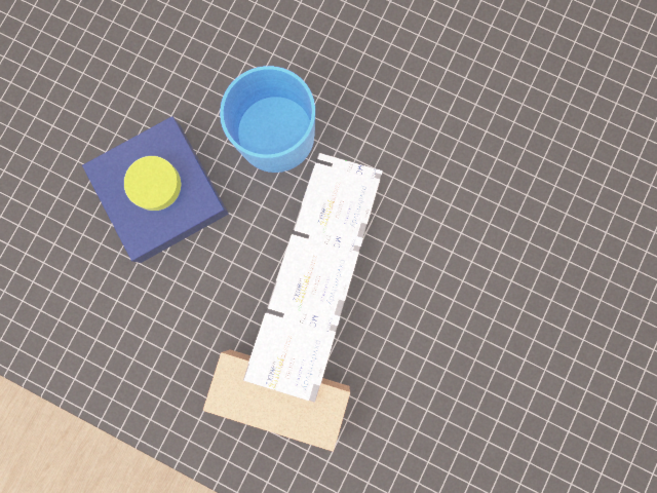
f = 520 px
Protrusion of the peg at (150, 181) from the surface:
0.5 in
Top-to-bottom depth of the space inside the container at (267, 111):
2.0 in
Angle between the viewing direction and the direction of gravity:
7°
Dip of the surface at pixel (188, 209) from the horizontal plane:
0°
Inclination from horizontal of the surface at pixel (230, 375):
0°
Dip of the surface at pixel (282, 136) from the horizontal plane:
0°
